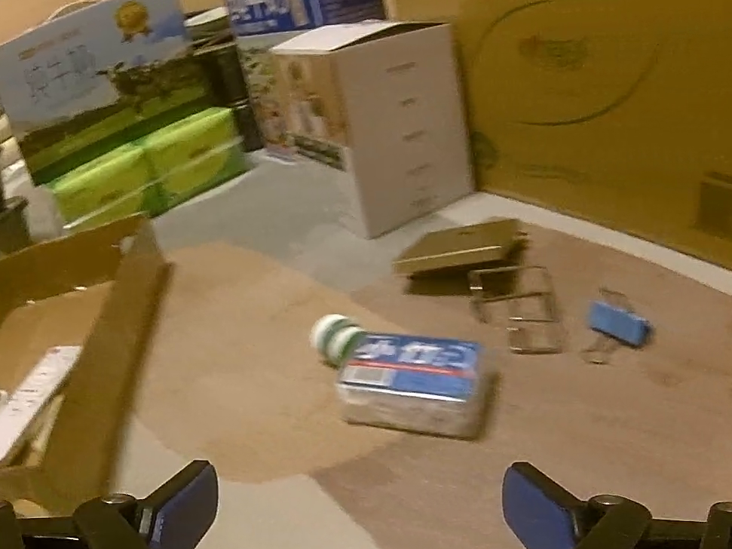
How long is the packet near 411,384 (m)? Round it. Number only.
0.09
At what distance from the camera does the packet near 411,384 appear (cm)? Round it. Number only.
32
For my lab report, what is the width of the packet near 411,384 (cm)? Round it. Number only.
6
